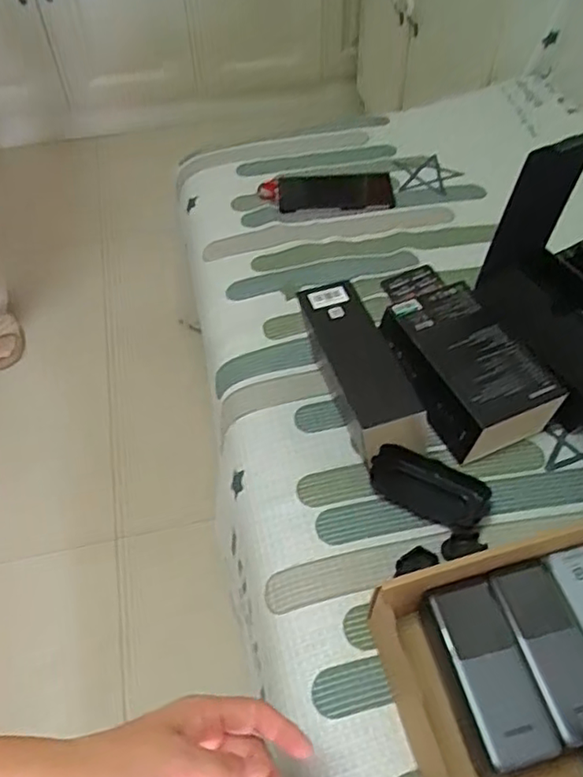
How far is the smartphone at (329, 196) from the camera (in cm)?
91.1
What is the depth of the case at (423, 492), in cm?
59.8
